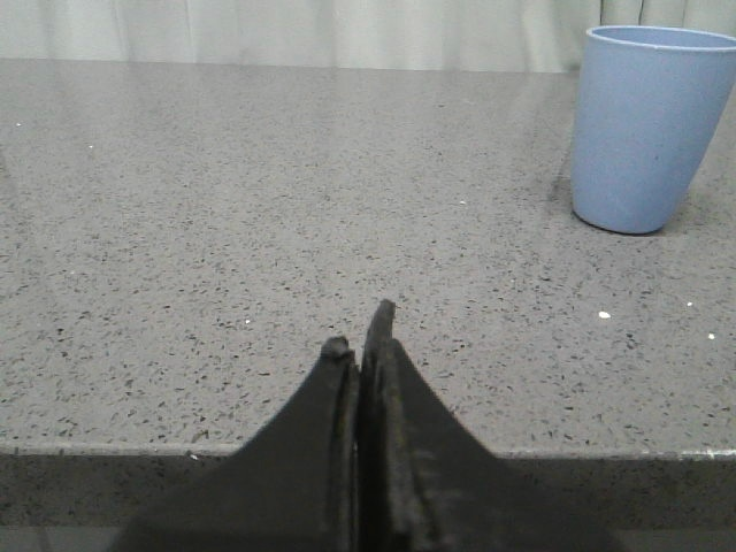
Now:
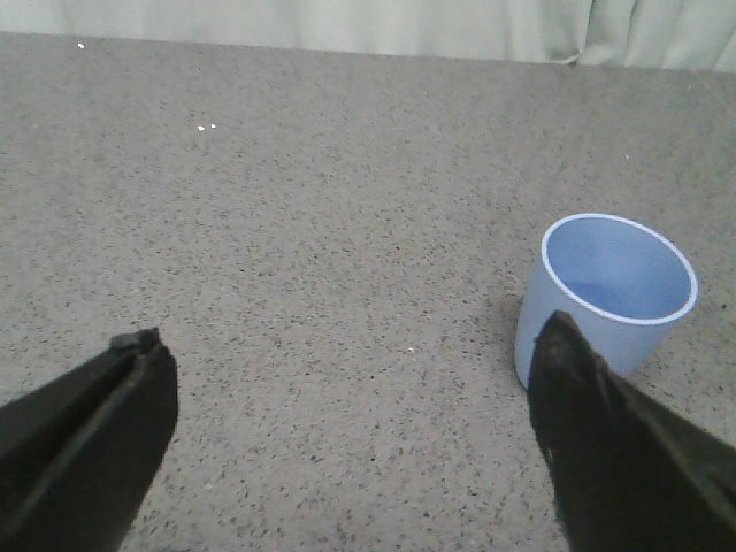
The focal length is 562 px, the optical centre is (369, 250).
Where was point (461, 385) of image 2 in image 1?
[519, 222]
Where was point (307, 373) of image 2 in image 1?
[358, 215]
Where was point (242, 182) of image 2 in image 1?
[286, 123]
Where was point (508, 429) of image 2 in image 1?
[575, 245]
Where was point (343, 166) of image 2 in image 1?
[381, 116]
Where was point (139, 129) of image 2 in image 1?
[191, 101]
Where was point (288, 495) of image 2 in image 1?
[344, 278]
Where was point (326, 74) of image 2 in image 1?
[360, 78]
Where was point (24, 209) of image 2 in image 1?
[83, 134]
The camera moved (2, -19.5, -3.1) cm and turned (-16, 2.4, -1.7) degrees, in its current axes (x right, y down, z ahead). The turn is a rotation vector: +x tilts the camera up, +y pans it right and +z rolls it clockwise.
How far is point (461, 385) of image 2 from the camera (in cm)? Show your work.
Match in image 1: (519, 222)
Lens distortion: small
Corrected for the turn = (519, 222) rotated by (16, -2.4, 1.7) degrees = (504, 64)
Shift in y = 64 - 385 = -321 px
Pixels from centre = 64 - 250 = -186 px
Depth = (focal length · move down - pixels from centre · move ahead) / shift = (562 · (-19.5) - (-186) · (-3.1)) / (-321) = (-10959 - 576.6) / (-321) = -11535.6 / (-321) = 35.9 cm
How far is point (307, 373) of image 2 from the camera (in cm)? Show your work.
Match in image 1: (358, 215)
Lens distortion: small
Corrected for the turn = (358, 215) rotated by (16, -2.4, 1.7) degrees = (336, 49)
Shift in y = 49 - 373 = -324 px
Pixels from centre = 49 - 250 = -201 px
Depth = (focal length · move down - pixels from centre · move ahead) / shift = (562 · (-19.5) - (-201) · (-3.1)) / (-324) = (-10959 - 623.1) / (-324) = -11582.1 / (-324) = 35.7 cm
